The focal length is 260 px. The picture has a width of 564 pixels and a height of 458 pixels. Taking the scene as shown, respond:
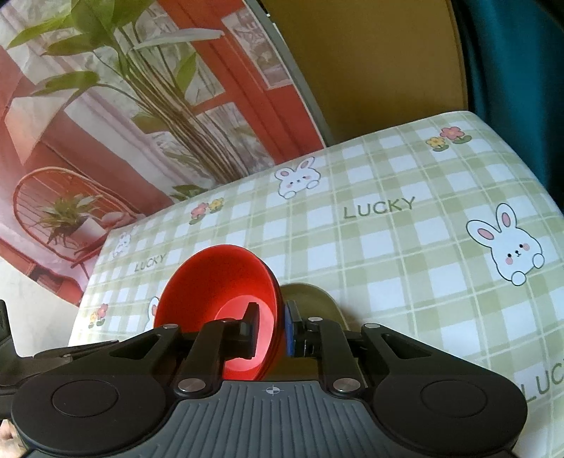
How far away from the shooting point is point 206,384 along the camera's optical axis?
0.05 meters

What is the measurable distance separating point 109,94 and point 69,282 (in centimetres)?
85.7

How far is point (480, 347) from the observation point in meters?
0.17

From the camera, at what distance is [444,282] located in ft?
0.73

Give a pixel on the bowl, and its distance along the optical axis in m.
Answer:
(225, 292), 0.207 m

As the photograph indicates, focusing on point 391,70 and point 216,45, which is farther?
point 391,70

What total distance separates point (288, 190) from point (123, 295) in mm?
380

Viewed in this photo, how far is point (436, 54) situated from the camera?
0.927 ft

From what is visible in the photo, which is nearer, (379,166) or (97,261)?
(379,166)

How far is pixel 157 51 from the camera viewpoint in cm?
31.0

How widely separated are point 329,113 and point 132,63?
0.36 meters

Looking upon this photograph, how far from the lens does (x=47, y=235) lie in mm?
647

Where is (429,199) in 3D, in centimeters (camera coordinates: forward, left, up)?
(28.0, -19.6, 5.9)

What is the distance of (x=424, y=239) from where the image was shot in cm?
25.8

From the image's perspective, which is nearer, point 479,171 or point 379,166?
point 479,171

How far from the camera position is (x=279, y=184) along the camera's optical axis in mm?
432

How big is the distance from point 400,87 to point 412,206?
0.25 metres

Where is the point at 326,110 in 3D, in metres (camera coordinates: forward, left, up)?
(0.422, -0.100, 0.244)

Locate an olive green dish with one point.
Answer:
(310,299)
